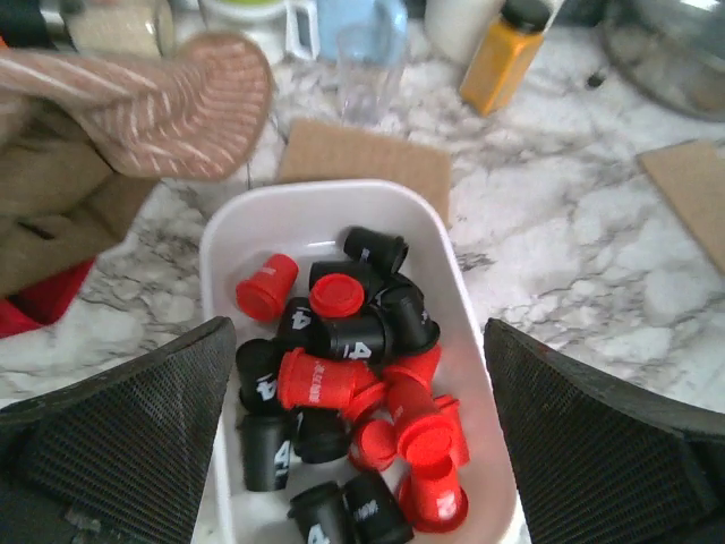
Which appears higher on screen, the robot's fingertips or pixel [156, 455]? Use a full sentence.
In the frame, the robot's fingertips appear higher than pixel [156, 455].
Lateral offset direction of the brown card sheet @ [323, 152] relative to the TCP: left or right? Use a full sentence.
To center on the brown card sheet @ [323, 152], the arm must translate left.
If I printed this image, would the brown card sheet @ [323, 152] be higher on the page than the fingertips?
Yes.
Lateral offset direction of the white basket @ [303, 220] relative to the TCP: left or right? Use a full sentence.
To center on the white basket @ [303, 220], the arm must translate left.
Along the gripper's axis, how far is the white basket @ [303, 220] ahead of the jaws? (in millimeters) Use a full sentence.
The forward offset of the white basket @ [303, 220] from the gripper's fingertips along the gripper's pointing direction is 159mm.
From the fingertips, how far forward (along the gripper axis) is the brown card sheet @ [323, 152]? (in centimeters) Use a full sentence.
The forward distance from the fingertips along the tool axis to the brown card sheet @ [323, 152] is 25.0cm.
